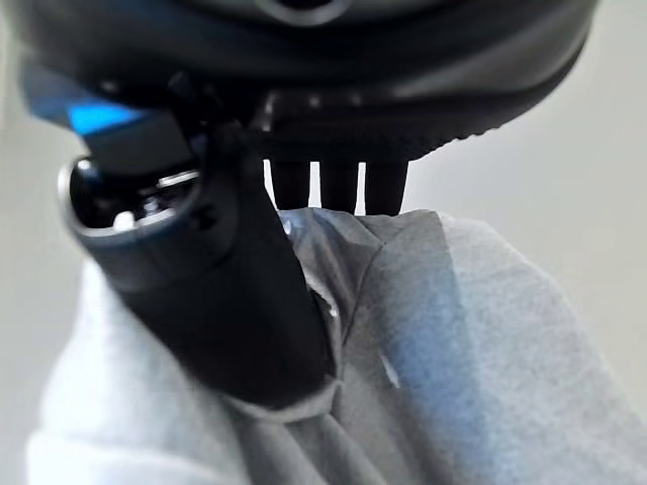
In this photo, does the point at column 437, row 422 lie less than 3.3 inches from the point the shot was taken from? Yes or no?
no
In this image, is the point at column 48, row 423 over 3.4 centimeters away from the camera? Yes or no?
yes
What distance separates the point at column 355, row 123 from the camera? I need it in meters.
0.062
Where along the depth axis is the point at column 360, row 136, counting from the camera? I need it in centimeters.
6.7
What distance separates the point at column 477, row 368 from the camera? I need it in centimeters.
10.7
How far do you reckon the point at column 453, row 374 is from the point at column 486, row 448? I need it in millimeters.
23
